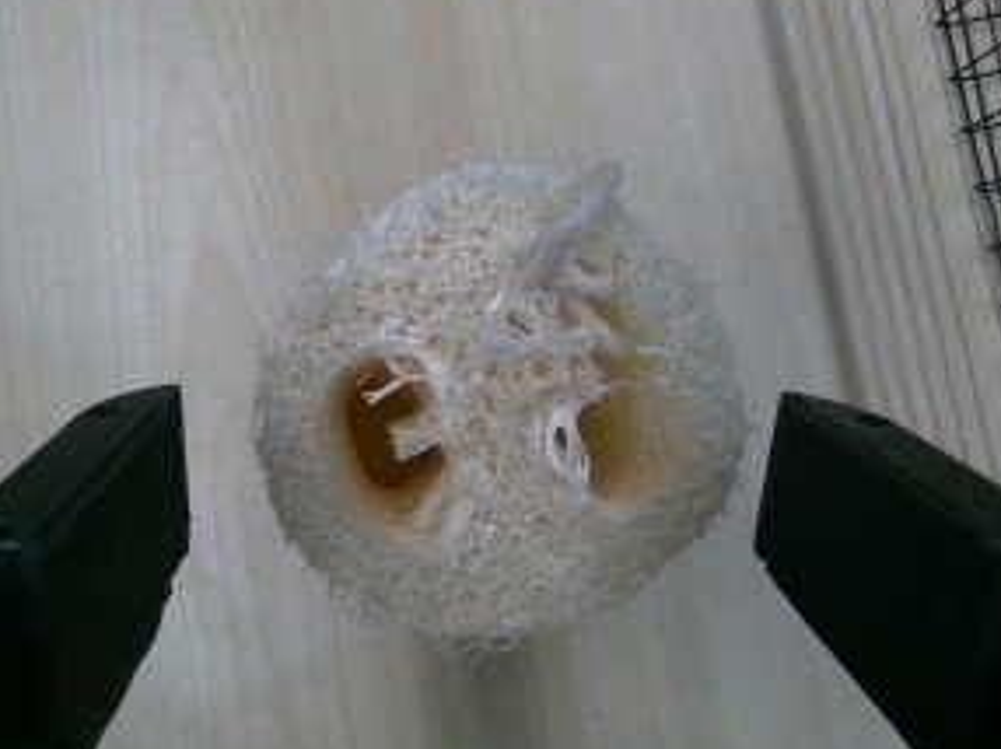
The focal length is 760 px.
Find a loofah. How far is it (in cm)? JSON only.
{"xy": [498, 404], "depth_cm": 9.5}
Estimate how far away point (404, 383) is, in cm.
9.7
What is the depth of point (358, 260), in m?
0.09
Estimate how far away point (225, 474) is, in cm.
17.4
